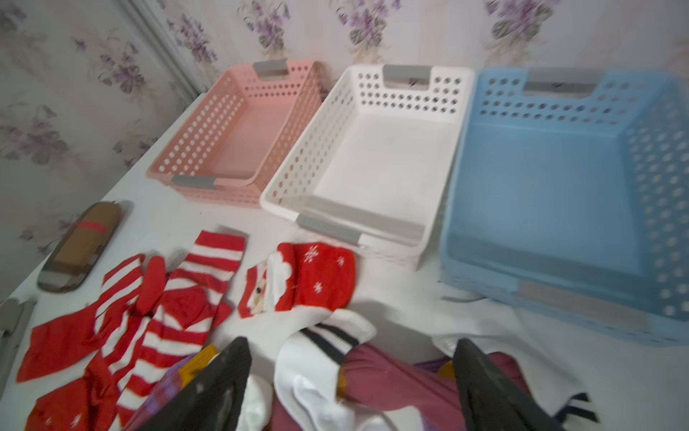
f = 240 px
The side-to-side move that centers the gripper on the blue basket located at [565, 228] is 26.4 centimeters to the right.
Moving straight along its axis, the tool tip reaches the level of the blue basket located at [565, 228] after 19.5 centimeters.
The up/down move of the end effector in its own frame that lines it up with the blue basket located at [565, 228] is 5.7 centimeters down.
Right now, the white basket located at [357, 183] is 31.4 centimeters from the gripper tips.
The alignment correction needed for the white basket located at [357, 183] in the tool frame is 1.5 centimeters to the right and 4.6 centimeters down.
